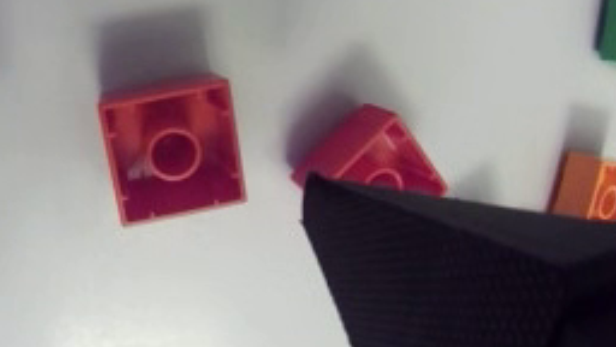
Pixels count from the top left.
(1) Estimate the depth separation of the surface at <496, 78> relative to the red brick at <172, 150>. (in inches)
Solution: Approximately 1.8in.
(2) Of the surface at <328, 6> and the surface at <121, 133>, which sits deeper in the scene?
Solution: I'd go with the surface at <328, 6>.
(3) What is the depth value of the surface at <75, 314>? (in inches)
Solution: Roughly 6.0in from the viewpoint.
(4) Let me know the depth of the surface at <111, 256>. (in inches)
Solution: The camera is 6.0in from the surface at <111, 256>.
(5) Quick one: depth of the surface at <63, 287>? (in inches)
Solution: About 5.9in from the camera.
